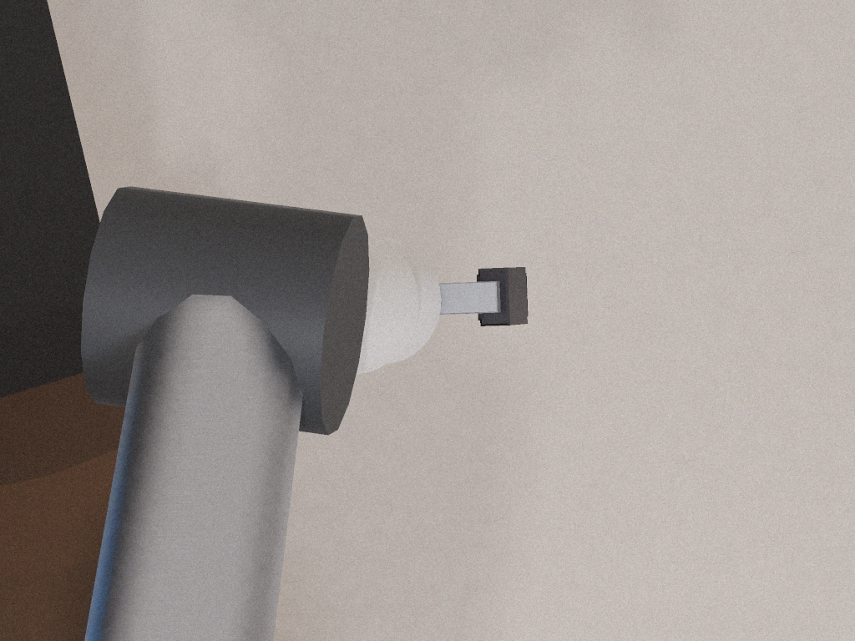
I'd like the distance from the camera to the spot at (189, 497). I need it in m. around 1.21 m
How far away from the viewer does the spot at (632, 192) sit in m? around 2.81 m
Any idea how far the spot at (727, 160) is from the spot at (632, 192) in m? around 0.09 m
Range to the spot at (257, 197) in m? around 2.83 m
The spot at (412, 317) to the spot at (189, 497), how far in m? around 0.27 m
